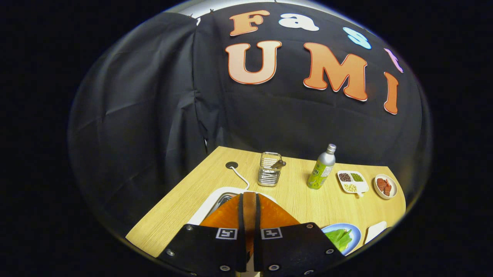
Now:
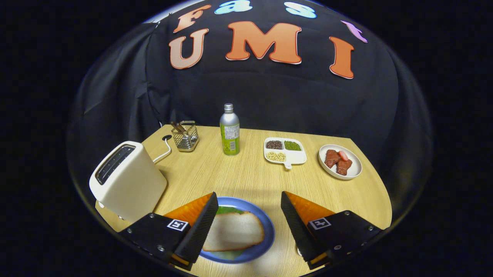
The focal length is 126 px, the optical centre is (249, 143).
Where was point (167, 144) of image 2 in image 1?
[239, 174]
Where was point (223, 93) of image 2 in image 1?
[292, 121]
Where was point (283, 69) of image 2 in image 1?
[352, 105]
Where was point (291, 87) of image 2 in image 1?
[354, 122]
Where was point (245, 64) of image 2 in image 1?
[320, 94]
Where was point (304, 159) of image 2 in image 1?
[367, 188]
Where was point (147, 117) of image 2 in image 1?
[191, 133]
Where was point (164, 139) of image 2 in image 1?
[229, 167]
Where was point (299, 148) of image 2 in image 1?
[361, 179]
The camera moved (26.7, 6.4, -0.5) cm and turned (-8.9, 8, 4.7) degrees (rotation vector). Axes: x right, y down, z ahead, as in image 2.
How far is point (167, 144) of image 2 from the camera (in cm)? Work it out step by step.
Match in image 1: (239, 174)
Lens distortion: too large to triangulate
Estimated depth ≈ 47.9 cm
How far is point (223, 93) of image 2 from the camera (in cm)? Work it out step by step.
Match in image 1: (292, 121)
Lens distortion: too large to triangulate
Estimated depth ≈ 62.1 cm
